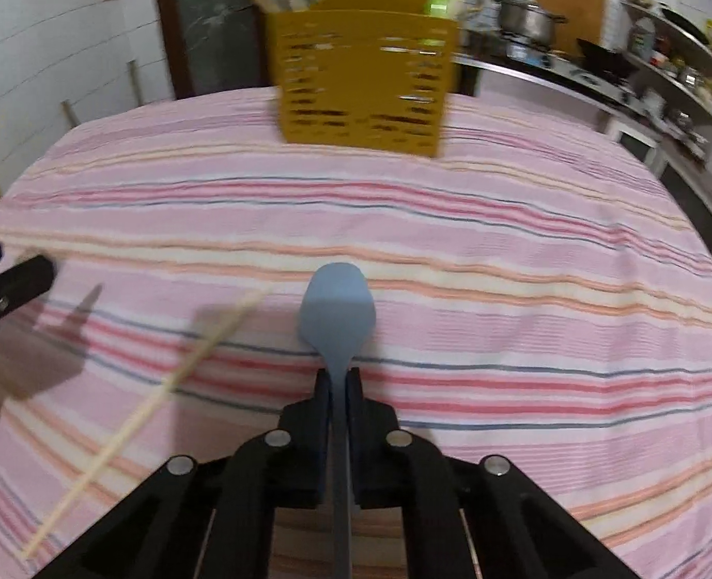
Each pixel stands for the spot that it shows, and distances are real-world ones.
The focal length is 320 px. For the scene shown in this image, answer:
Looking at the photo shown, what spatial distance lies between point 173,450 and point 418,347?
12.4 centimetres

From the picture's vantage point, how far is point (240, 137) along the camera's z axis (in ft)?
0.95

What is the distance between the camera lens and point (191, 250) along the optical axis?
7.35 inches

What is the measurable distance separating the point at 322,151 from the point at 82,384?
10.25 inches

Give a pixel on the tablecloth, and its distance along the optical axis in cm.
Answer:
[541, 264], 18.6 cm

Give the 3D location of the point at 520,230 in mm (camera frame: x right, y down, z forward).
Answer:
(119, -43, 206)

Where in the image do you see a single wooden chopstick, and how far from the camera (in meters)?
(149, 409), 0.121 meters

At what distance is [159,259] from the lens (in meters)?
0.18

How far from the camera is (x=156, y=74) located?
1.20 meters

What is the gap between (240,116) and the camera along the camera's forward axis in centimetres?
32.6

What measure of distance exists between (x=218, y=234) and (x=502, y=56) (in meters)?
1.19

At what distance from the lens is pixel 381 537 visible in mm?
94

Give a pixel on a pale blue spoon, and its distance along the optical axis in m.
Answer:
[338, 311], 0.140 m

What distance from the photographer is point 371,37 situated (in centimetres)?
19.5

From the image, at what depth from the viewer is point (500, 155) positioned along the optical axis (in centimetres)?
27.6

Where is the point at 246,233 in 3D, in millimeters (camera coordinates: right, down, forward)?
(-71, -36, 195)

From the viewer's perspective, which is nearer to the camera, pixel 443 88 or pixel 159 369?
pixel 159 369

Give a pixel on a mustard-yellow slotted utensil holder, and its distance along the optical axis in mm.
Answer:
(360, 78), 226 mm

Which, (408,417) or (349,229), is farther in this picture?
(349,229)

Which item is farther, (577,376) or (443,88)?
(443,88)

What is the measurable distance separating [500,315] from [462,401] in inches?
2.21
